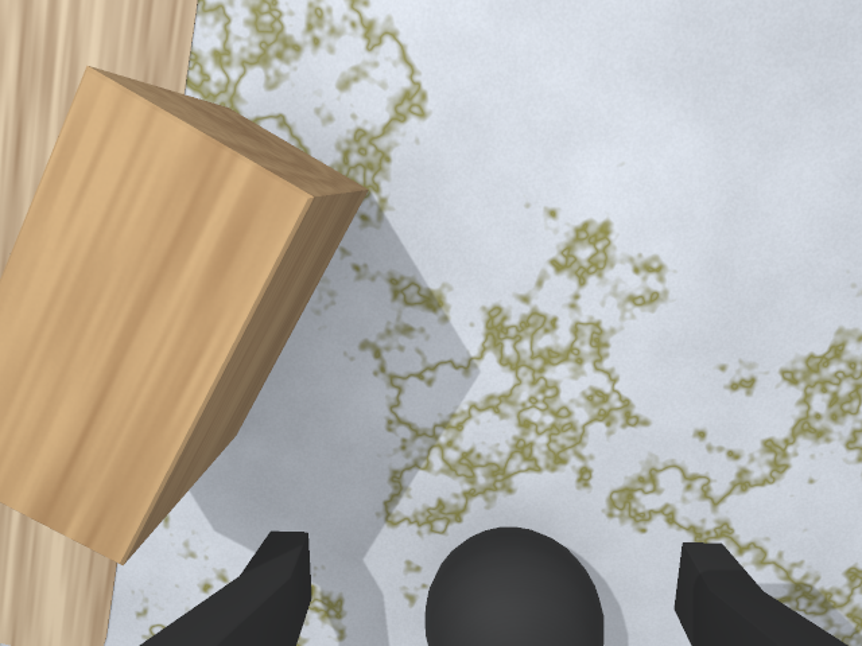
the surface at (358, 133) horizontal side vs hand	left
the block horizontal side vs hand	left
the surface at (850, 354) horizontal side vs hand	right
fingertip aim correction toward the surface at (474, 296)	0 centimetres left, 6 centimetres up
